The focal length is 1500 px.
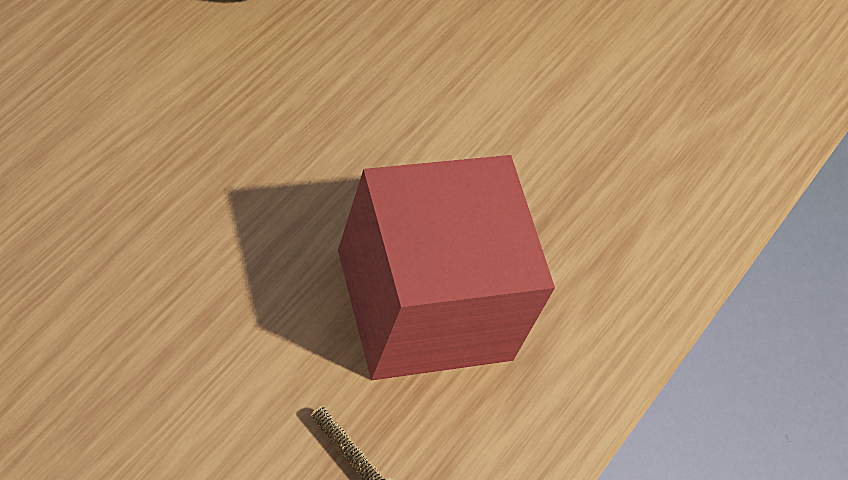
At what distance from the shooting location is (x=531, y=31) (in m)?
0.619

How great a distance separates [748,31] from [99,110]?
27.8 centimetres

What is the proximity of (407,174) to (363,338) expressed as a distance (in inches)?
2.43

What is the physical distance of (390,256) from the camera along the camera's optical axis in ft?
1.589

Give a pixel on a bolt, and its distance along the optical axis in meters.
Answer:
[345,445], 0.497 meters

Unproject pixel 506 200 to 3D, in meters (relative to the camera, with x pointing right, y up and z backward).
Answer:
(0.028, 0.013, -0.506)

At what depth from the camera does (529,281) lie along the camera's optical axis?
49.0 cm

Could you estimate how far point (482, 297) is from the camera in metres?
0.484

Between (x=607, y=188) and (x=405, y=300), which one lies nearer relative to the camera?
(x=405, y=300)

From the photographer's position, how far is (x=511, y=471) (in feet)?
1.681

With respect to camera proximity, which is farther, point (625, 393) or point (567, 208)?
point (567, 208)

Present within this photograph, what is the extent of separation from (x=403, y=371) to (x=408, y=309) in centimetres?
4.7

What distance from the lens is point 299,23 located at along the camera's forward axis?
1.952ft

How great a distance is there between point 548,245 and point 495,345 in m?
0.061

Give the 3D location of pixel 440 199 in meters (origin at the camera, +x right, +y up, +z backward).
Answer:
(0.005, 0.013, -0.500)

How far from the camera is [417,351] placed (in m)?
0.508

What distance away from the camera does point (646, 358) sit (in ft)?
1.796

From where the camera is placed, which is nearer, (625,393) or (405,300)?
(405,300)
